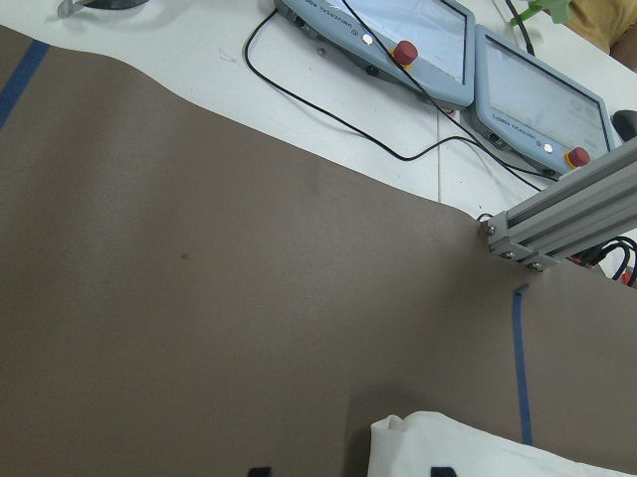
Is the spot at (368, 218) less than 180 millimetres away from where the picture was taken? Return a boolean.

false

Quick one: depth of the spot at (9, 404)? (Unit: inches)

8.4

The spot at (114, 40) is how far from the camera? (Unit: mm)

445

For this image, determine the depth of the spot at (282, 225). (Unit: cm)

32.2

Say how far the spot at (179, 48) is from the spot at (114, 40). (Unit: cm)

6.2

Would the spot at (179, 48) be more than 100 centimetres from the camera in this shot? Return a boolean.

false

